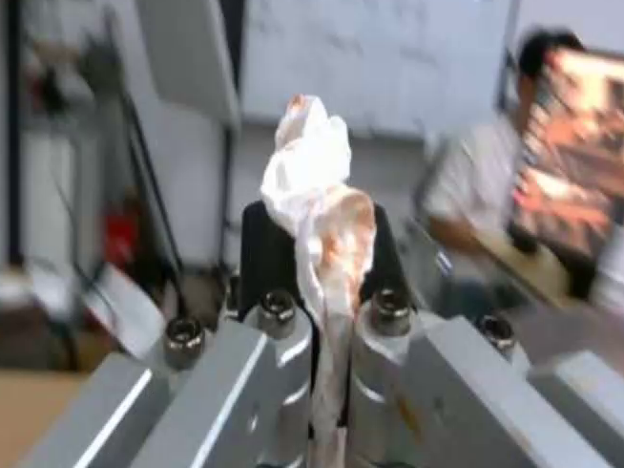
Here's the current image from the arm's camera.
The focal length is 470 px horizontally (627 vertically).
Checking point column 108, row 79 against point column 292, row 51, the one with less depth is point column 108, row 79.
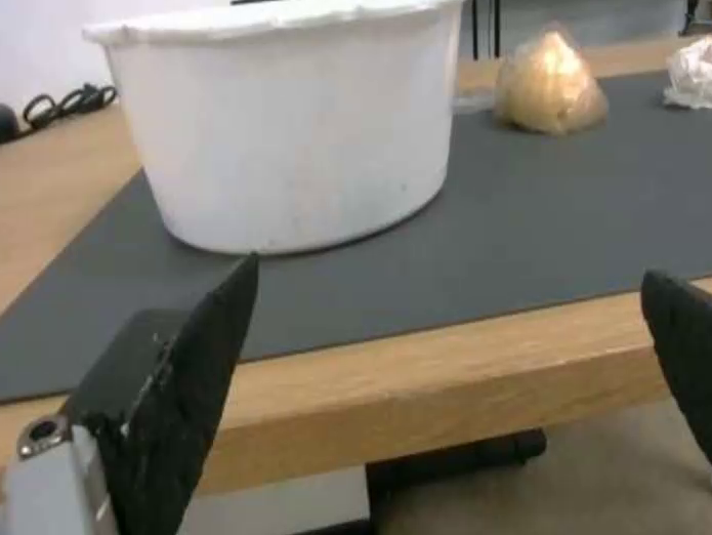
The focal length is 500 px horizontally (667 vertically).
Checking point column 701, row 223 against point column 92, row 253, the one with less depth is point column 701, row 223.
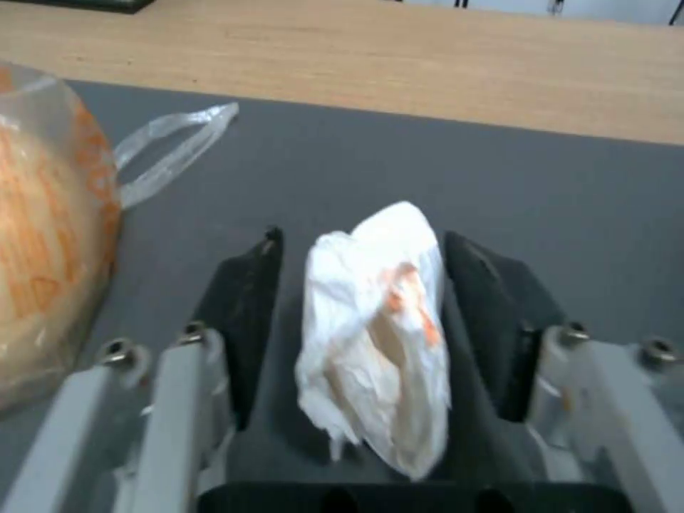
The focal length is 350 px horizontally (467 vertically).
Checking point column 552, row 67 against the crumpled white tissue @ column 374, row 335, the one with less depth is the crumpled white tissue @ column 374, row 335.
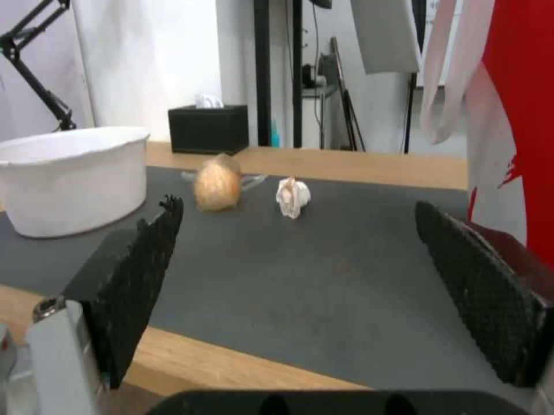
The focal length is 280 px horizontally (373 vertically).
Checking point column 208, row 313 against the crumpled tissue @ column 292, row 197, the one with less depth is point column 208, row 313.
